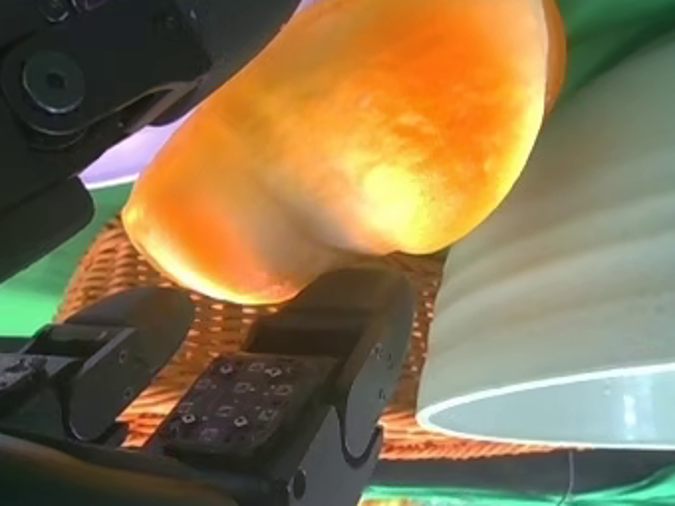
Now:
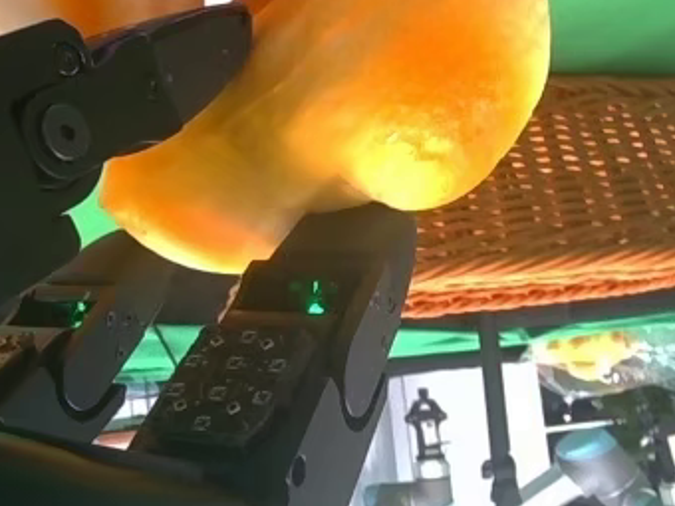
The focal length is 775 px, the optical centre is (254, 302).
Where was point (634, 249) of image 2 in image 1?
[392, 406]
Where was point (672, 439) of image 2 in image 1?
out of view
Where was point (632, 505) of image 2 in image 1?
out of view
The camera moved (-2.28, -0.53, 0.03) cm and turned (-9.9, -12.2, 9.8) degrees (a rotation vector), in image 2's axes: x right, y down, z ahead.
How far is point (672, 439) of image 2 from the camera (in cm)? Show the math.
Match in image 1: out of view, so can't triangulate
Depth ≈ 116.8 cm
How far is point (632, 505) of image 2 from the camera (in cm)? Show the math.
Match in image 1: out of view, so can't triangulate
Depth ≈ 139.5 cm
